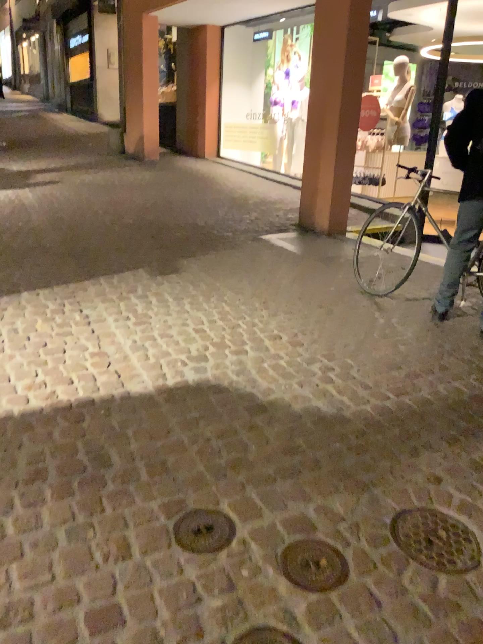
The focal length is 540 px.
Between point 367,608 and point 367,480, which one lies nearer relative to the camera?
point 367,608

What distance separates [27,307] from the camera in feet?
10.9

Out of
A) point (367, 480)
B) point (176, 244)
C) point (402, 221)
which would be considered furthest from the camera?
point (176, 244)

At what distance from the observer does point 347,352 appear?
3041 millimetres

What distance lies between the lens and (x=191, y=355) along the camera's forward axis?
2896 millimetres

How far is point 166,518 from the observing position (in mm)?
1770

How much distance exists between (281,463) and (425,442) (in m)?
0.66

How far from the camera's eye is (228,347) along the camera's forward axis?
3.01m

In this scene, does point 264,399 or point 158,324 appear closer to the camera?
point 264,399

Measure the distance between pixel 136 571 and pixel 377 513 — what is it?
839 mm

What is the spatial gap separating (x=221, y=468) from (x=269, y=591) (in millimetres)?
559

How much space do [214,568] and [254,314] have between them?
204cm

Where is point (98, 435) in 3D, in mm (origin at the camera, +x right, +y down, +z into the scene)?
(-579, 489, 2174)

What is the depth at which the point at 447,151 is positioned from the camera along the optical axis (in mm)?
3191

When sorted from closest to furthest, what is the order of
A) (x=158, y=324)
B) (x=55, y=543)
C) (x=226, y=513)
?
(x=55, y=543) < (x=226, y=513) < (x=158, y=324)

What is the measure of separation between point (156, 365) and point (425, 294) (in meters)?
2.08

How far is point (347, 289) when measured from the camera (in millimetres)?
4000

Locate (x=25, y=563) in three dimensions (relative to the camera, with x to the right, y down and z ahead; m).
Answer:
(-0.63, 0.72, 1.56)

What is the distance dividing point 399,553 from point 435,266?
2.57m

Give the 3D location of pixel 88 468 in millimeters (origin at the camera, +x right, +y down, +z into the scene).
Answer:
(-563, 565, 1977)

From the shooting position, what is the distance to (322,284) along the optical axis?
4094mm

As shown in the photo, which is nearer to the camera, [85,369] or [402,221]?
[85,369]

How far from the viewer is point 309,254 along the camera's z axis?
4891mm
